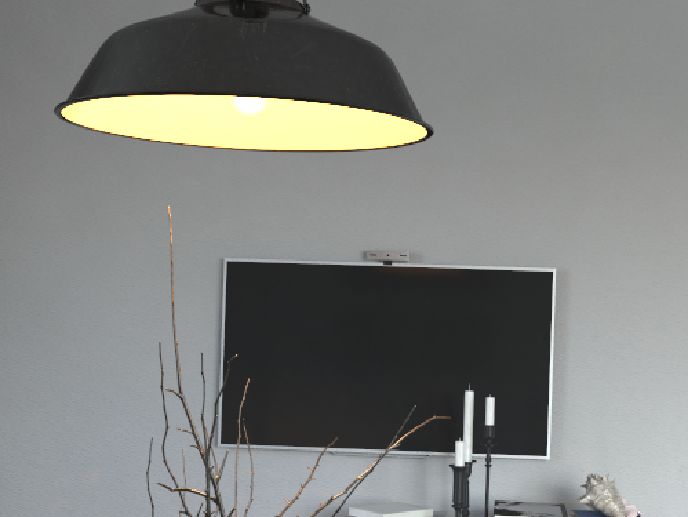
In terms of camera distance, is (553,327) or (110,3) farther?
(110,3)

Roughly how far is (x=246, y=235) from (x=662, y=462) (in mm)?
1526

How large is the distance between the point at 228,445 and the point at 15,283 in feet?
2.90

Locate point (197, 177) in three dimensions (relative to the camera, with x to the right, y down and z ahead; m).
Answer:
(-0.47, -0.26, 4.03)

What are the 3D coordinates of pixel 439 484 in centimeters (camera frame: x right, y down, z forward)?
(31, 73, 390)

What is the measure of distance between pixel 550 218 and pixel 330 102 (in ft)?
8.31

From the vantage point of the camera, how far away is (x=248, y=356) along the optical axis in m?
3.94

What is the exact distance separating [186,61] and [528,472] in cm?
268

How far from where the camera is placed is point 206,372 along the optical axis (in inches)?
157

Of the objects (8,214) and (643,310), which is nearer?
(643,310)

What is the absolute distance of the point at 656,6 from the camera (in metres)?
3.89

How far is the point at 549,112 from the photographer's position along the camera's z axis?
3.91 m

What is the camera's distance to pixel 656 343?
3838 millimetres

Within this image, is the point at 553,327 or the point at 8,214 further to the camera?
the point at 8,214

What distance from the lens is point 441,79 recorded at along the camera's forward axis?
3.95 m

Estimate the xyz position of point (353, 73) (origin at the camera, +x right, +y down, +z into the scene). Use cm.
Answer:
(1, -23, 151)

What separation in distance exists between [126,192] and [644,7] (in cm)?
178

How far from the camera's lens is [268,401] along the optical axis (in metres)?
3.93

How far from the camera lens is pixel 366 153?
3.97m

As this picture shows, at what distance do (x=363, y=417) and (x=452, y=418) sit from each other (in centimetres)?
29

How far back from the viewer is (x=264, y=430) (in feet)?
12.9
